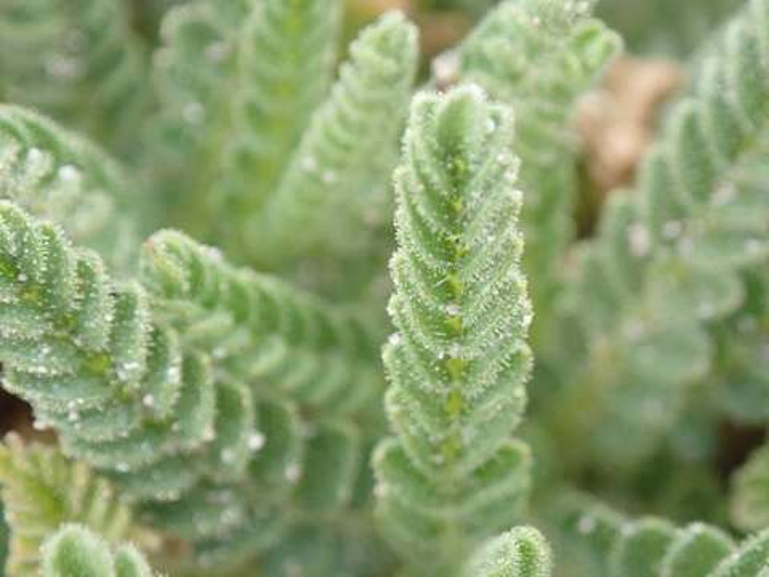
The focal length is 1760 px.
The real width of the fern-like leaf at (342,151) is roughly 0.7 centimetres.
